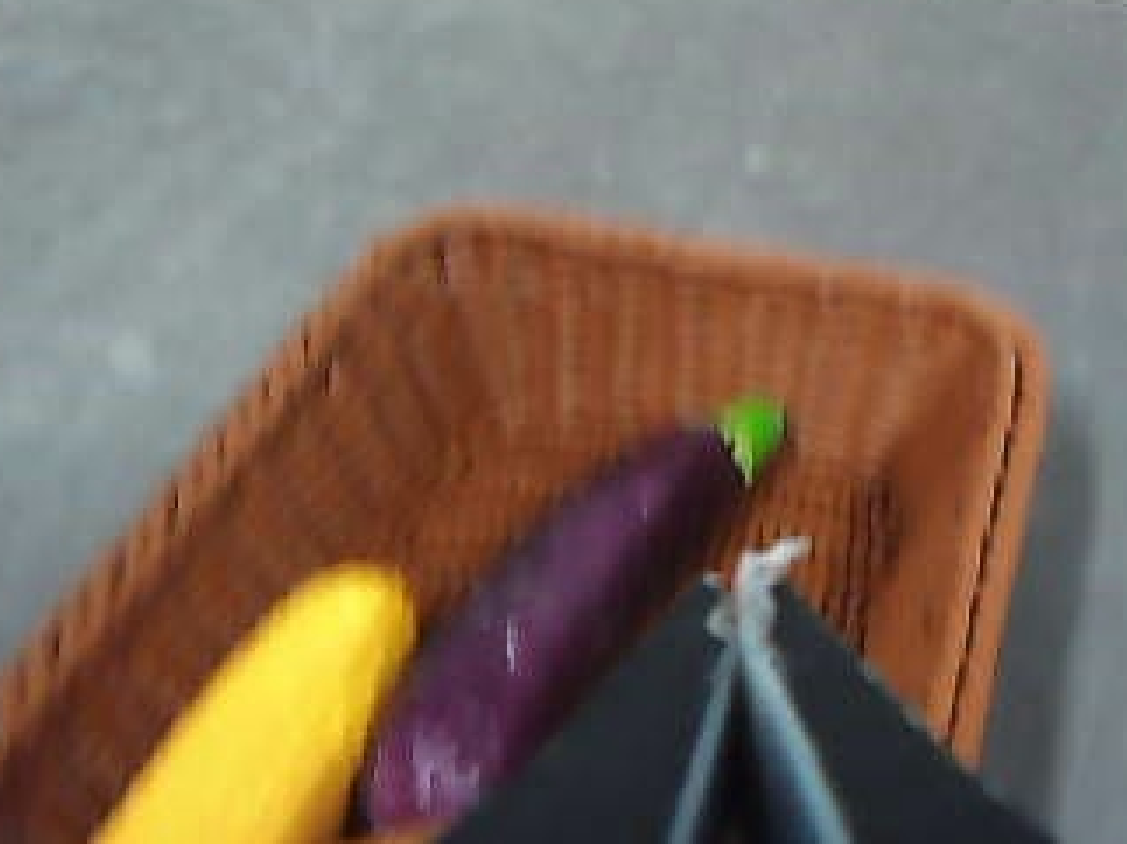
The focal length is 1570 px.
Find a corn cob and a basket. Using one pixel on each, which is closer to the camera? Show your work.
Corn cob: pixel (250, 744), depth ≈ 32.1 cm
Basket: pixel (491, 316), depth ≈ 45.8 cm
Compare the depths: 32.1 < 45.8
Closer: corn cob
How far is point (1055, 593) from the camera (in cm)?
43.6
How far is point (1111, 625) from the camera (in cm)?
42.7
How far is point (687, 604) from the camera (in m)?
0.12
